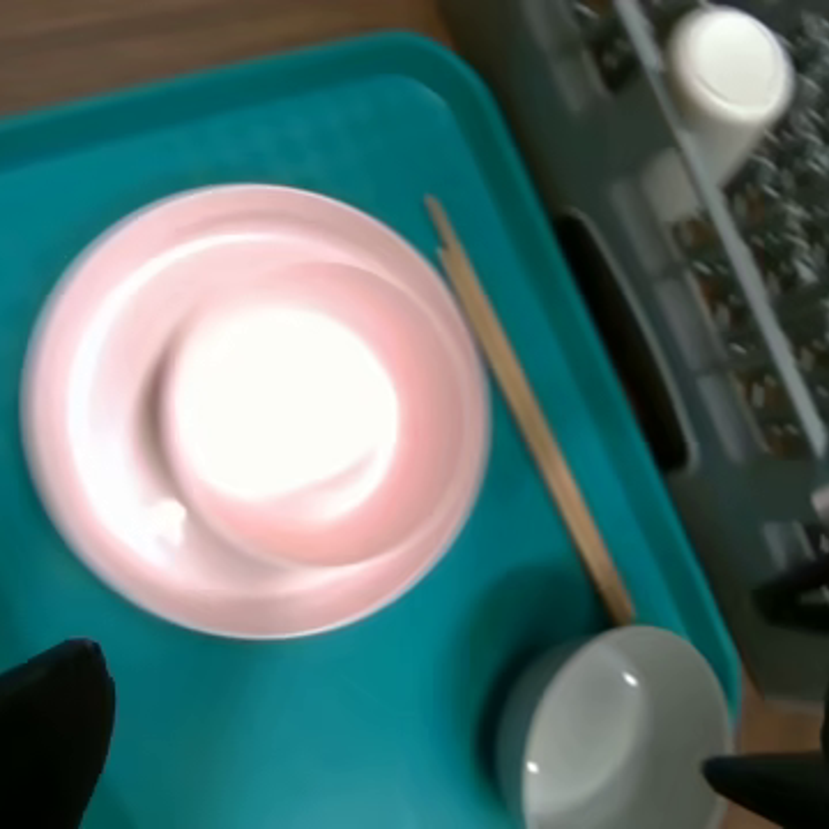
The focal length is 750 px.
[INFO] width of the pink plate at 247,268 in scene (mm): 180
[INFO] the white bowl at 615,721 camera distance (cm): 38.7
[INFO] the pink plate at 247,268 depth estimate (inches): 12.5
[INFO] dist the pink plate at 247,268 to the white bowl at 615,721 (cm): 28.7
